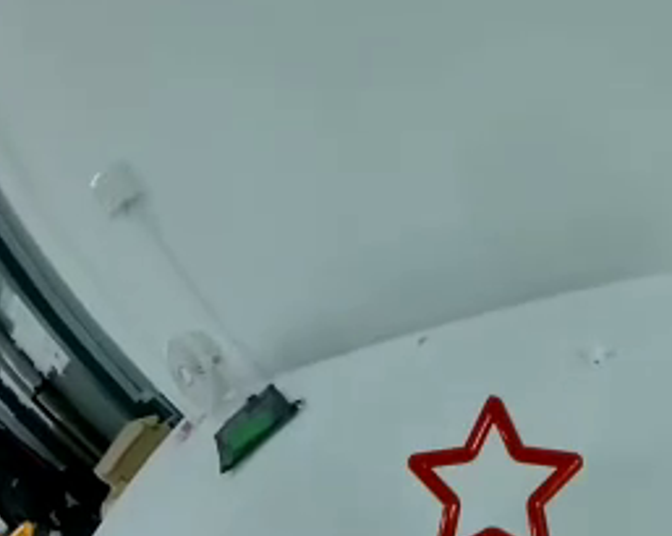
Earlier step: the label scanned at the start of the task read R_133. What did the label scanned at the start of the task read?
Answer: R_133
What's the depth of the spot at pixel (220, 260) in this frame (millimetres)? Answer in a sentence.
Answer: That's 832 mm.
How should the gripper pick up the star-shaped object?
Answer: Close gently on one of its thin arms so the frame doesn't bend or slip.
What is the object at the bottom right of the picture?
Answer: It is a red star-shaped outline with an open middle.
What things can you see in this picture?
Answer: There is a star-shaped outline, a dark object with a green face, pale fittings on a white surface, a tan box-like object and some dark clutter at the left edge.
